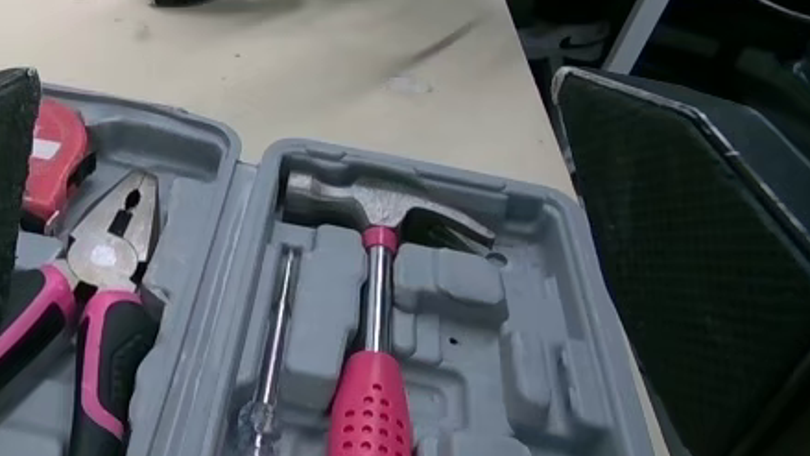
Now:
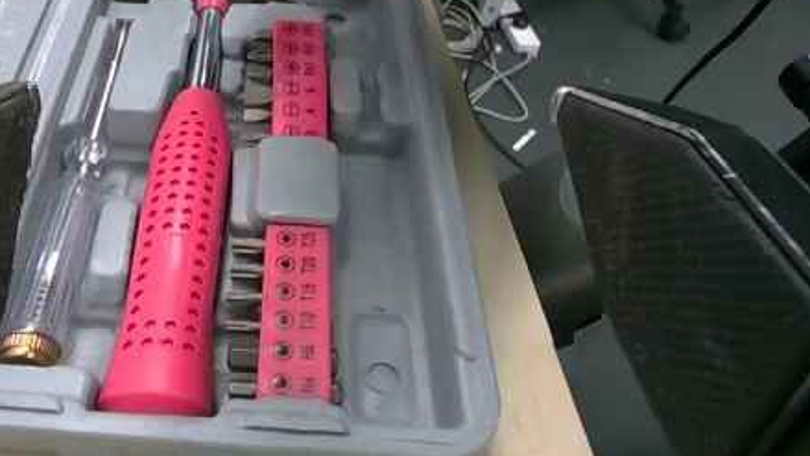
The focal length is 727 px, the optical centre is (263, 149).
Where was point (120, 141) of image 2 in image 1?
[292, 402]
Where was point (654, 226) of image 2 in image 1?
on the gripper
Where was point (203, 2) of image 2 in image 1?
[372, 238]
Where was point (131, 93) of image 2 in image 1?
[305, 346]
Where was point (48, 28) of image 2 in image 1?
[219, 256]
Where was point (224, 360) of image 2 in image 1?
out of view
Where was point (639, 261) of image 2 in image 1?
on the gripper
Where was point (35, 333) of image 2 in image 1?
out of view
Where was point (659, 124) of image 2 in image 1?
on the gripper
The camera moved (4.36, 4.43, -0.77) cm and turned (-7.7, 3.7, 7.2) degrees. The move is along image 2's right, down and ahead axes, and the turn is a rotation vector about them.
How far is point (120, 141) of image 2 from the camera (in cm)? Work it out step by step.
Same point in image 1: (292, 402)
Lens distortion: small
Corrected for the turn = (292, 402) rotated by (7.7, -3.7, -7.2) degrees = (269, 294)
Parallax in y = 294 - 141 = 153 px
Pixels from centre = 294 - 149 = 145 px
Depth = (focal length · move down - pixels from centre · move ahead) / parallax = (727 · 4.43 - 145 · (-0.77)) / 153 = (3220.61 - (-111.65)) / 153 = 3332.26 / 153 = 21.8 cm
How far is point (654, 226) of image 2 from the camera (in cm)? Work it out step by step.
Same point in image 1: it moves with the camera, so can't triangulate
Estimated depth ≈ 7.7 cm
